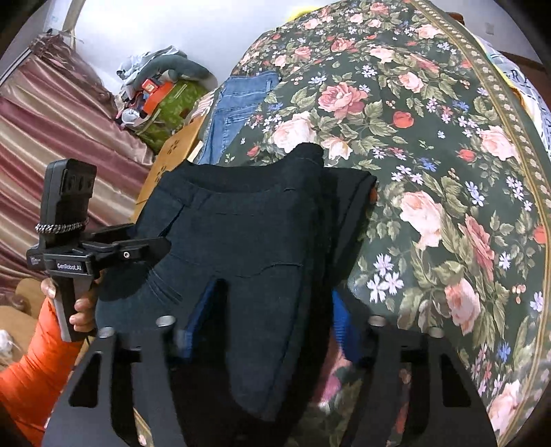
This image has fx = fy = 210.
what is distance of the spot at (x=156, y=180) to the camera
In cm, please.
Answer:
Roughly 73.5 cm.
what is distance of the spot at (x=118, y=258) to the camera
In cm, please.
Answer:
Roughly 14.3 cm.
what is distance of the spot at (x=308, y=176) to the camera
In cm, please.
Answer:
Roughly 13.4 cm.
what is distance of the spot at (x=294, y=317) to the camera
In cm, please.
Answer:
Roughly 9.0 cm.
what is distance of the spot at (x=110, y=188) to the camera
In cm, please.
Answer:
Roughly 132.1 cm.
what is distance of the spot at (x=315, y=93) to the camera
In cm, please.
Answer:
Roughly 23.2 cm.
